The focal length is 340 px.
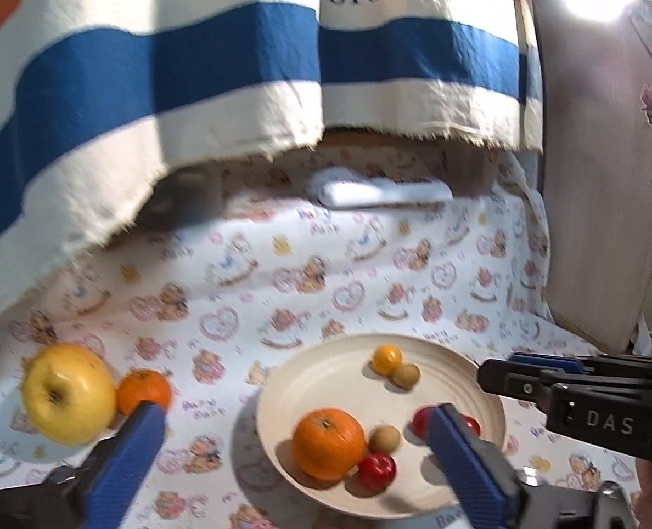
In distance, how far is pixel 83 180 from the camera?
4.98 inches

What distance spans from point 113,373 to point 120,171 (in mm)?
209

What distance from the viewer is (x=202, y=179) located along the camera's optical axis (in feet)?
0.882

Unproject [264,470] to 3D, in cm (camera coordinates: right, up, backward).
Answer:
(-4.2, -14.6, -20.5)

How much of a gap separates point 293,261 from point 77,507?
0.267 m

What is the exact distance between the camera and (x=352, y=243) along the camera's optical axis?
0.324 metres

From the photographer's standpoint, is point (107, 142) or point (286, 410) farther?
point (286, 410)

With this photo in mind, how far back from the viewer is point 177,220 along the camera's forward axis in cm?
26.4

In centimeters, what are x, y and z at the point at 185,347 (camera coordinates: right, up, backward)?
(-13.0, -7.5, -28.4)

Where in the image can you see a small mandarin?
(145, 392)

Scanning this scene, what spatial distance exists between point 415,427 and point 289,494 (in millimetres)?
105

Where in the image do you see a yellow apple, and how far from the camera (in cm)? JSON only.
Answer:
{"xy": [67, 392], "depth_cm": 17.8}

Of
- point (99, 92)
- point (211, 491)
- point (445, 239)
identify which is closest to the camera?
point (99, 92)

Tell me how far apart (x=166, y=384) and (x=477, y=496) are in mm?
263

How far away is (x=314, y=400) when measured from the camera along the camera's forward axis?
0.266m

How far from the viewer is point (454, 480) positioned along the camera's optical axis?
8.1 cm

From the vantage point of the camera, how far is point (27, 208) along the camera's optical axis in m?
0.125

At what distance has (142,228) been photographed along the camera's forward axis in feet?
0.862

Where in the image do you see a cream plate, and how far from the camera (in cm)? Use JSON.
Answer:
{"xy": [333, 359], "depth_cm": 30.8}

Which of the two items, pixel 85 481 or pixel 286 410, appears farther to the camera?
pixel 286 410
